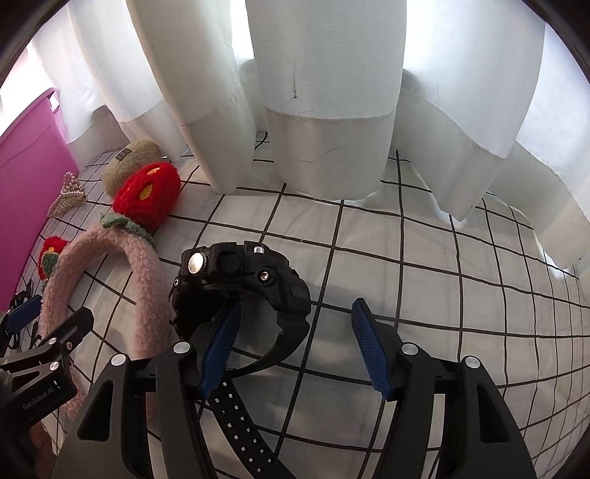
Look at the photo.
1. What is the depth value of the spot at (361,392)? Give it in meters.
about 0.099 m
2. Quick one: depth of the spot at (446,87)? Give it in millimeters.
about 106 mm
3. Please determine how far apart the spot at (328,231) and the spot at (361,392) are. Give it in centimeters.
about 10.3 cm
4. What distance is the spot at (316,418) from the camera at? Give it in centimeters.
about 9.3 cm
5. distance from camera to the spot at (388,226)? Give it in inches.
about 6.1 in
